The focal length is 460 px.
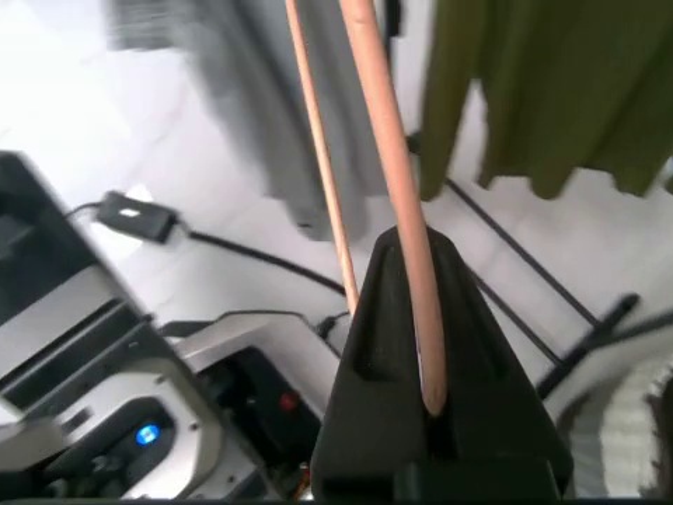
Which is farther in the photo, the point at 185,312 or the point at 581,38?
the point at 185,312

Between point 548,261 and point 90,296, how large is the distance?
3.469 ft

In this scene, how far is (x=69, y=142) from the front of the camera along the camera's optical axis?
4.761 feet

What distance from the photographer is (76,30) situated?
1.618 meters

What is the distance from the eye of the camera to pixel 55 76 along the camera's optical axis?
1552 millimetres

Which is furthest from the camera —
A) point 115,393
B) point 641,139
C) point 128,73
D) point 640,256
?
point 128,73

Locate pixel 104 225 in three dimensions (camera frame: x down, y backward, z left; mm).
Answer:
(-73, -1248, 610)

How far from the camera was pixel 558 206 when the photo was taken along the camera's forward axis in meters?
1.212

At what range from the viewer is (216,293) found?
1192mm

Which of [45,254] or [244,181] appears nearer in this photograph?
[45,254]

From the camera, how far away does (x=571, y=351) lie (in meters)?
1.057

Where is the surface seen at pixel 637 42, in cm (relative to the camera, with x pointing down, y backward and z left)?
(-22.3, -45.4, -32.0)

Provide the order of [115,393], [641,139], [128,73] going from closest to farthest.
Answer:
[115,393]
[641,139]
[128,73]

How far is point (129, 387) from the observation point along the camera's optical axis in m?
0.431

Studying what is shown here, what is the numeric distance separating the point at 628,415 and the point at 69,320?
0.750m

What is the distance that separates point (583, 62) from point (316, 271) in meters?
0.844

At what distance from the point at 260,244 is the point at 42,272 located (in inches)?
31.21

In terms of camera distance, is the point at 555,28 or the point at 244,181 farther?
the point at 244,181

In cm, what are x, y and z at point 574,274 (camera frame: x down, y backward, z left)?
(5.6, -113.4, -61.9)

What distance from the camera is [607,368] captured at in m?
1.021

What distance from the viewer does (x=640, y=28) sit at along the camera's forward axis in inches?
17.35

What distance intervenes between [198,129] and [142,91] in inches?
9.89

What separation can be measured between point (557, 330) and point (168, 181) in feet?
3.757
